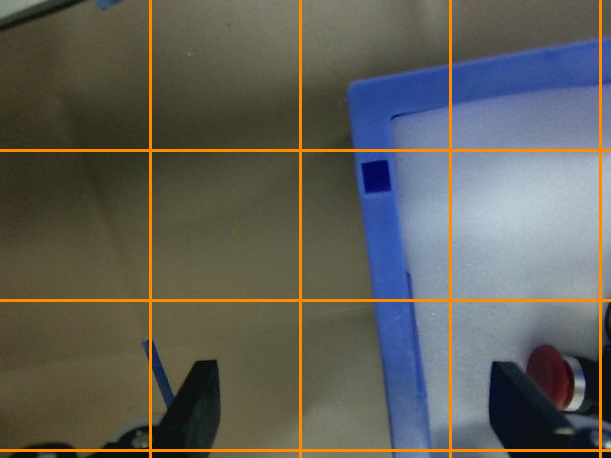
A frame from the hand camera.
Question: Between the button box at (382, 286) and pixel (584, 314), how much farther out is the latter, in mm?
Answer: 106 millimetres.

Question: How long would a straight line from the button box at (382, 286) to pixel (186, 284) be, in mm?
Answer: 205 millimetres.

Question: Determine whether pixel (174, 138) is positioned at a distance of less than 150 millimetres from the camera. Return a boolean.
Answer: False

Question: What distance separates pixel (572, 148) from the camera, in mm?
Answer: 234 millimetres.

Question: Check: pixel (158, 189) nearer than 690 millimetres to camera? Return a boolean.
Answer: True

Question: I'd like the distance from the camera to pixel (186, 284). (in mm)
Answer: 316 millimetres.

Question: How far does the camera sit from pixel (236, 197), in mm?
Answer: 293 millimetres.

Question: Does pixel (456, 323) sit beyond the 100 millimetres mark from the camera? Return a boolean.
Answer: True

